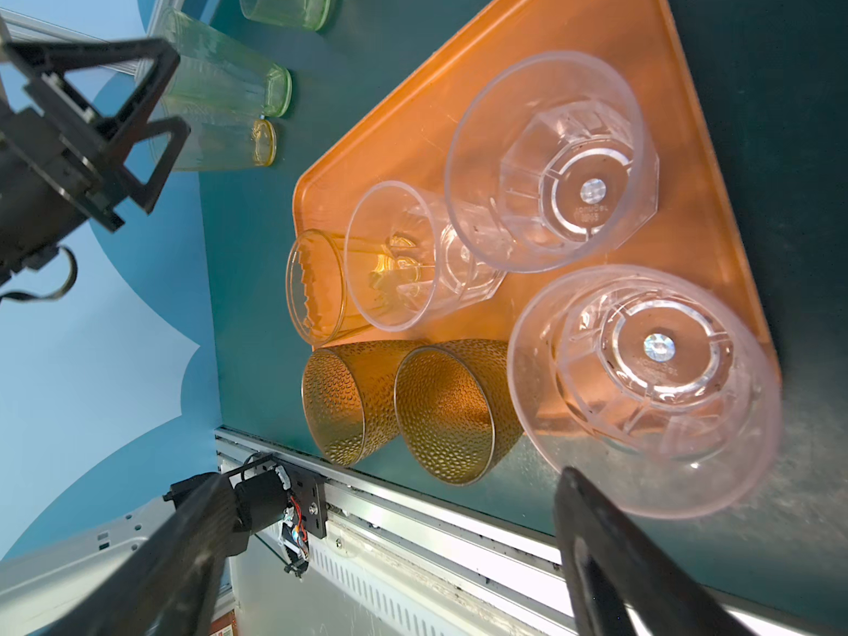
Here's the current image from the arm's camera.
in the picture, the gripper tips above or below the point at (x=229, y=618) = Above
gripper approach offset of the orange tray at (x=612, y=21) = 186 millimeters
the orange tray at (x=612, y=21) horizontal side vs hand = Right
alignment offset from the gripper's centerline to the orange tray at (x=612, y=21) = 133 millimeters right, then 117 millimeters up
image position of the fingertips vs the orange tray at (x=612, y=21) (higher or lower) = Lower
